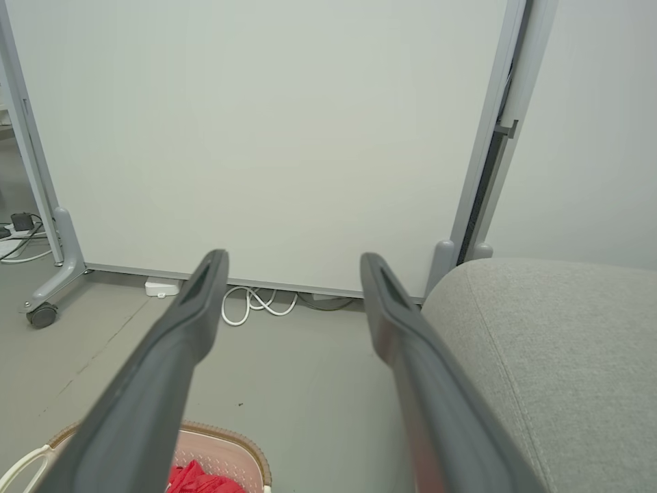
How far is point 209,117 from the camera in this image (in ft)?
2.219

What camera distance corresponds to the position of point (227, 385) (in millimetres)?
670

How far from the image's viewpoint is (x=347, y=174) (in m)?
0.718

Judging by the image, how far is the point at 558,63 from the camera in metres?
0.600

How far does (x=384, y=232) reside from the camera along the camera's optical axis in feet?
2.554

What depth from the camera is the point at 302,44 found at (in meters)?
0.606

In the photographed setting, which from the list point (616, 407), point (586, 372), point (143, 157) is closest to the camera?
point (616, 407)

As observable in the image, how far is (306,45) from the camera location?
1.991ft

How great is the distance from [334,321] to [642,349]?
0.630 metres

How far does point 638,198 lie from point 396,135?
50.4cm

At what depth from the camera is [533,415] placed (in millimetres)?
278

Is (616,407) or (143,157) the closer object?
(616,407)

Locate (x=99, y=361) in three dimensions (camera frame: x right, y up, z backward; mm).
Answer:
(-505, -254, -688)

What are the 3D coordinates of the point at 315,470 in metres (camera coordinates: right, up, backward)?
(-0.021, -0.368, -0.546)

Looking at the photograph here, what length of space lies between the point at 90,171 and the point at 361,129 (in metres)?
0.643

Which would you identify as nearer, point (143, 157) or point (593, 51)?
point (593, 51)

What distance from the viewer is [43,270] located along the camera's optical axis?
3.152 ft

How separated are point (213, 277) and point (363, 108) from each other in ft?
2.089

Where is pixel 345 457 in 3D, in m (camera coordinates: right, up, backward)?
(0.028, -0.360, -0.570)

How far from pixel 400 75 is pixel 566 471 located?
0.611 meters

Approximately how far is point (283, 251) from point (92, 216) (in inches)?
20.07

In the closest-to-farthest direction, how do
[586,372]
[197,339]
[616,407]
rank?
[197,339] < [616,407] < [586,372]

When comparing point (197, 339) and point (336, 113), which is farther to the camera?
point (336, 113)
